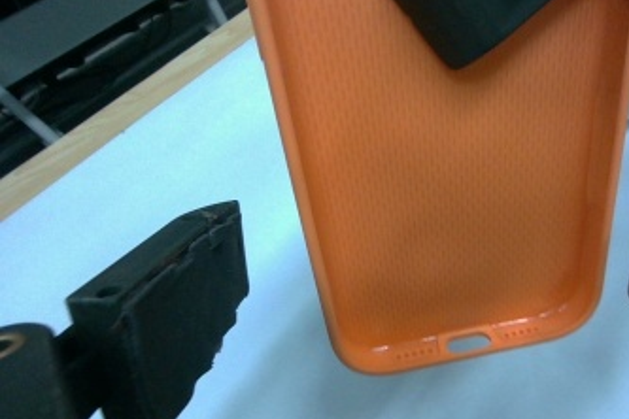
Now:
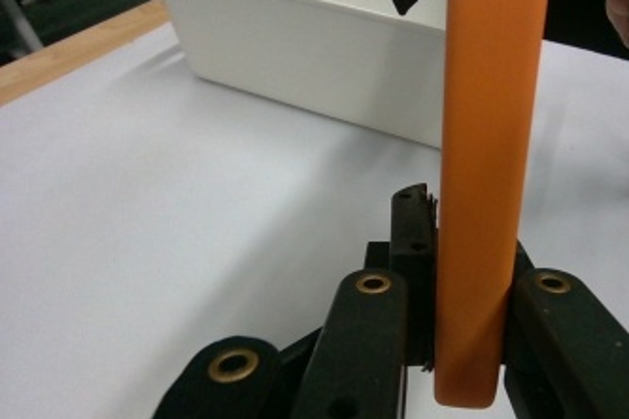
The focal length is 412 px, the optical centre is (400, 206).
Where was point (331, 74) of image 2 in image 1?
hidden
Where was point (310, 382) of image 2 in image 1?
on the gripper
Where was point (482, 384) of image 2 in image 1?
moved
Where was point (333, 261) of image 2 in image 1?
hidden
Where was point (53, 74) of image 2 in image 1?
[229, 48]
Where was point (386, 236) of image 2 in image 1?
hidden
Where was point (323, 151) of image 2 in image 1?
hidden
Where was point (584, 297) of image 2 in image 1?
on the gripper
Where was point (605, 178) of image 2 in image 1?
out of view
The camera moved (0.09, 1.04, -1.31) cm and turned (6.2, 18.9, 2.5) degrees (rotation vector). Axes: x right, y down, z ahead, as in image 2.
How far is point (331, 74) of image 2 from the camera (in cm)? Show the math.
Match in image 1: hidden, so can't triangulate
Depth by eye ≈ 29.5 cm
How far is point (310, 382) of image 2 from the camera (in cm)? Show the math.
Match in image 1: it moves with the camera, so can't triangulate
Depth by eye ≈ 5.3 cm
